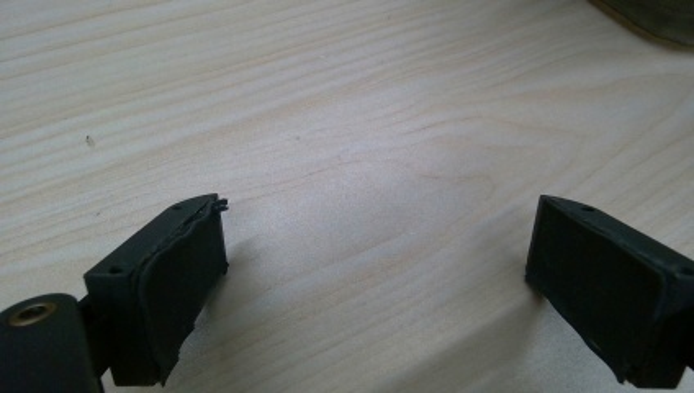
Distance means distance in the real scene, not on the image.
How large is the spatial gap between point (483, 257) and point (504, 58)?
0.09 m

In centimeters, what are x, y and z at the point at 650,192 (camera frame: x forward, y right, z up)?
(11.1, 9.6, 0.1)

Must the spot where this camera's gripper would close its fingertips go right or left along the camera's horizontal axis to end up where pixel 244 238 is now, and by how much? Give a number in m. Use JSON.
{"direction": "left", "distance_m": 0.039}

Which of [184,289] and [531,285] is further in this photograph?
[531,285]

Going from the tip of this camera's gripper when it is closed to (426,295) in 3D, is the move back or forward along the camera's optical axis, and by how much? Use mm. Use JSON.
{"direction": "back", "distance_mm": 19}

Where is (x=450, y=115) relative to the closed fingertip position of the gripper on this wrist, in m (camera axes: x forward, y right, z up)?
(0.011, 0.027, 0.036)

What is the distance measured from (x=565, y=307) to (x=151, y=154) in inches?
4.93

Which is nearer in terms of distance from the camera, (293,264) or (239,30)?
(293,264)

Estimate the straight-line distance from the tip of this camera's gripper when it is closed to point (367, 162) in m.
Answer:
0.02

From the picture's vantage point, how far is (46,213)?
10.7cm

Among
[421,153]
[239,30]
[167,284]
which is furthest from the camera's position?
[239,30]

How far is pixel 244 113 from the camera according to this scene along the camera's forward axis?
12.5 centimetres

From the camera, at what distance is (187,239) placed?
0.07 m

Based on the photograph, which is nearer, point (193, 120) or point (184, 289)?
point (184, 289)

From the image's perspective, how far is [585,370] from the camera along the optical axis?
8.8cm

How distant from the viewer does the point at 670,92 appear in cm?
13.0

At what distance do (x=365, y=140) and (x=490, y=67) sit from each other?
60 mm

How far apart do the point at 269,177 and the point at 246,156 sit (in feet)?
0.04

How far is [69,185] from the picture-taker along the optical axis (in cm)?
11.0

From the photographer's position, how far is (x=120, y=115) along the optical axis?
0.12 meters

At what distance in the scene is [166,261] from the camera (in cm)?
6.5

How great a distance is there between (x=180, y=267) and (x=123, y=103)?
8.7cm

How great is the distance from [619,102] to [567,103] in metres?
0.02

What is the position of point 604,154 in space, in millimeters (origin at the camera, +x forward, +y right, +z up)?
(118, 86, 14)

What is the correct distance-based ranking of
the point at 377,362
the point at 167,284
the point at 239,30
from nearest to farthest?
the point at 167,284 → the point at 377,362 → the point at 239,30

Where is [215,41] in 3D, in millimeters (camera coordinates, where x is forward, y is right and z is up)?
(143, -53, 63)

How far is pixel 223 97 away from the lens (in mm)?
129
